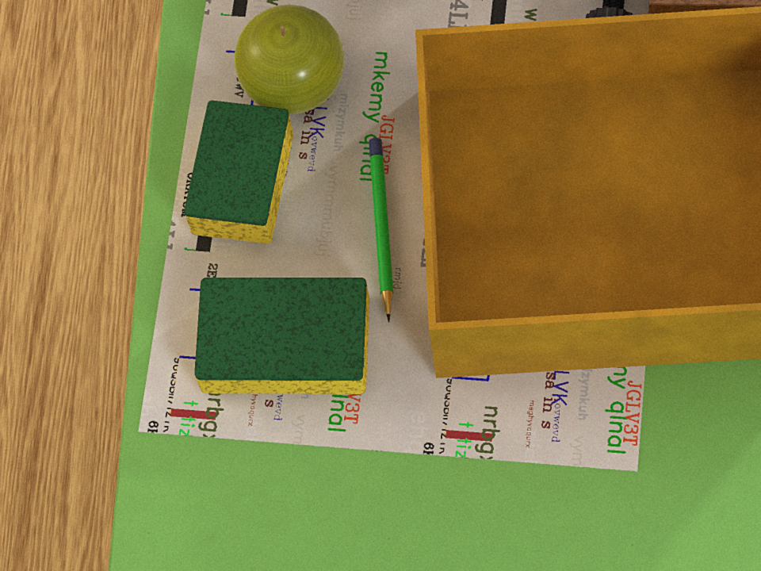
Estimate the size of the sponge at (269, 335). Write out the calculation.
True span ≈ 11.7 cm
Endpoints: (196, 335), (368, 335)
Span in pixels = 368 − 196 = 172 px
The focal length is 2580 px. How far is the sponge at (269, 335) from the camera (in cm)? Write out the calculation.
Depth = focal length × true span ÷ span in pixels = 2580 × 11.7 ÷ 172 = 175.5 cm
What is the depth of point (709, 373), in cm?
176.3
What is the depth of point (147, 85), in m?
2.751
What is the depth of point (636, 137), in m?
1.836
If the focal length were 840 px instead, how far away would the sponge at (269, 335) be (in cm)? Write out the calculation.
Depth = focal length × true span ÷ span in pixels = 840 × 11.7 ÷ 172 = 57.1 cm
